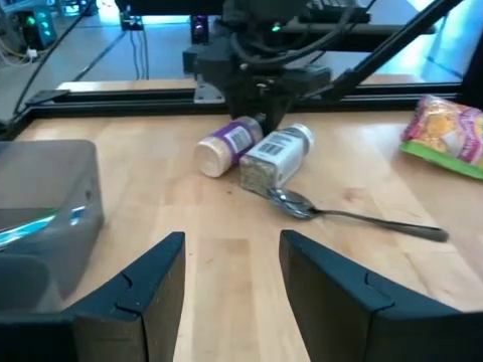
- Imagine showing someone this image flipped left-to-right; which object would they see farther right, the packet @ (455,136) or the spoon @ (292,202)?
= the spoon
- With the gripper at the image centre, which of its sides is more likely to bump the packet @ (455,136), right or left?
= right
